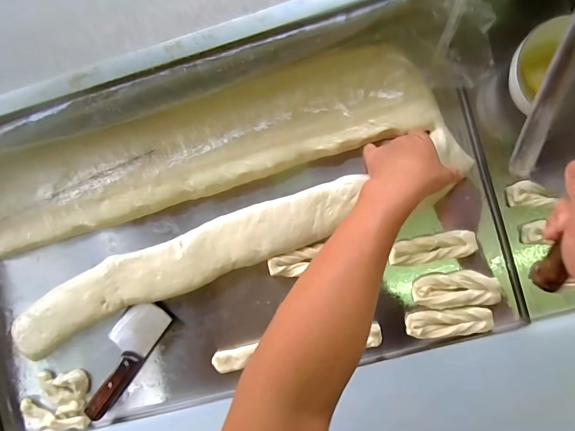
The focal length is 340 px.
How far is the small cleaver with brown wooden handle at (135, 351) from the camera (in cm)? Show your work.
Opposite edges: (157, 305), (84, 412)
Physical span ≈ 20.5 cm
Span in the image = √((157 - 84)² + (412 - 305)²) = 130 px
Distance from the camera = focal length · physical span / span in the image = 340 · 20.5 / 130 = 53.6 cm
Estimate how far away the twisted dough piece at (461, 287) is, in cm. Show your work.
Opposite edges: (411, 292), (500, 285)
Physical span ≈ 12.7 cm
Span in the image = √((500 - 411)² + (292 - 285)²) = 89 px
Distance from the camera = focal length · physical span / span in the image = 340 · 12.7 / 89 = 48.5 cm
